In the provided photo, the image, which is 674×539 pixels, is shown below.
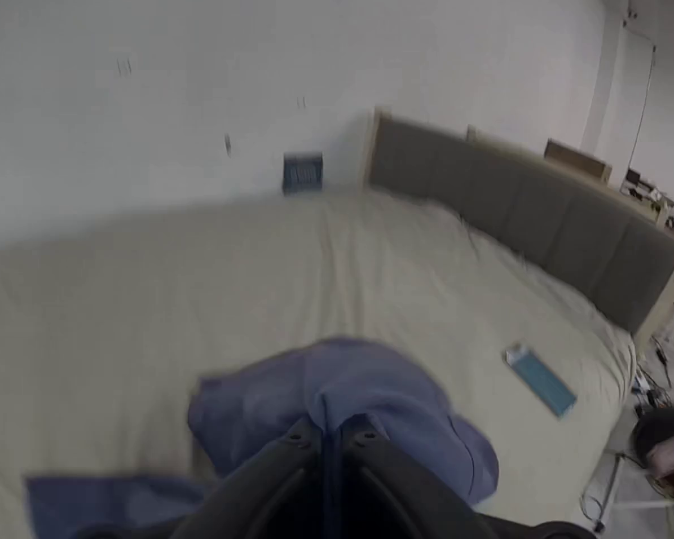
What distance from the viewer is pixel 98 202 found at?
797mm

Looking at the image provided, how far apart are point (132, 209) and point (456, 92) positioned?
5.427 ft

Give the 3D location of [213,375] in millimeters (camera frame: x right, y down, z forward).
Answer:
(-173, 148, 411)

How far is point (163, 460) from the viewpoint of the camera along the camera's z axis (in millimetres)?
289

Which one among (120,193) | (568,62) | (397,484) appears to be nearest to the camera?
(397,484)

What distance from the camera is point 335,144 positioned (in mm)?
1257

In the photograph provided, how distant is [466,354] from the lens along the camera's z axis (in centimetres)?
53.1

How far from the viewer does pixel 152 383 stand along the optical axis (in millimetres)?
375

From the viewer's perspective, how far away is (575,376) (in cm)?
50.9

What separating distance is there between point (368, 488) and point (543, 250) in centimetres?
89.6

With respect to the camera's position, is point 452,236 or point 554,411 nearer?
point 554,411

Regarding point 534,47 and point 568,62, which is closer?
point 534,47

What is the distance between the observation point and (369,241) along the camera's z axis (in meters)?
0.840

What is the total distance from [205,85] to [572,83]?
3.597 metres

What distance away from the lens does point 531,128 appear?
7.285 feet

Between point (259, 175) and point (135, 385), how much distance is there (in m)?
0.910

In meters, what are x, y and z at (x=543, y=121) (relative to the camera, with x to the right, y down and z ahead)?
(1.862, -1.359, 2.326)

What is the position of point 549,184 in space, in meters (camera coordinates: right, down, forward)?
(0.565, -0.233, 0.720)

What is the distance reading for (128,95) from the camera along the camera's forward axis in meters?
0.714

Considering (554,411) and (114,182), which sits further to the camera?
(114,182)

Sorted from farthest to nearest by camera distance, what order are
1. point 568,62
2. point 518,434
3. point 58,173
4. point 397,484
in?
point 568,62 → point 58,173 → point 518,434 → point 397,484

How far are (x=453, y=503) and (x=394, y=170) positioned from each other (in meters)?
1.206

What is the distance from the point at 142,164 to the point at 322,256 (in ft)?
2.119
